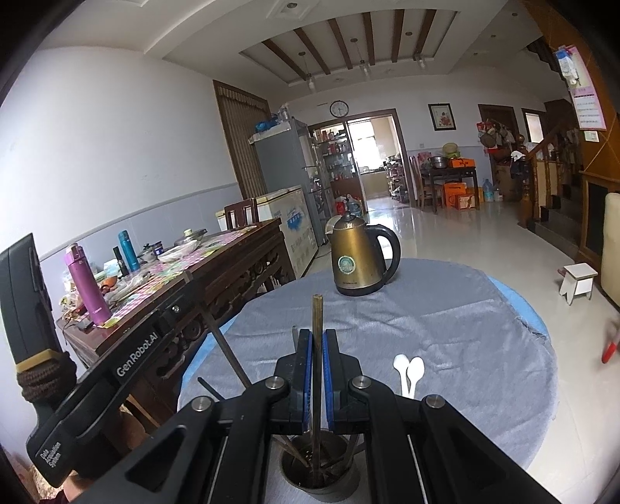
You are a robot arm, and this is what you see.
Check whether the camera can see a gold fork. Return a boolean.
False
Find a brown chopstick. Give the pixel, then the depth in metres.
(317, 310), 0.129 metres
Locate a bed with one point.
No bed in this image.
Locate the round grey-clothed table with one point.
(465, 341)
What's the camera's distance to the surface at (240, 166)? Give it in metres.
2.596 metres.
